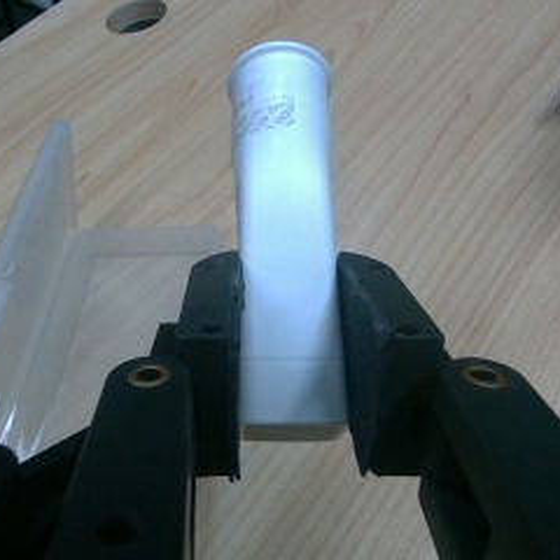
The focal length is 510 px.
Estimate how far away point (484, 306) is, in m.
0.213
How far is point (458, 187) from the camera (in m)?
0.249
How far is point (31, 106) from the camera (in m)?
0.349
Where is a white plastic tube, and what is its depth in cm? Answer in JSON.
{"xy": [292, 395], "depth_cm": 9.1}
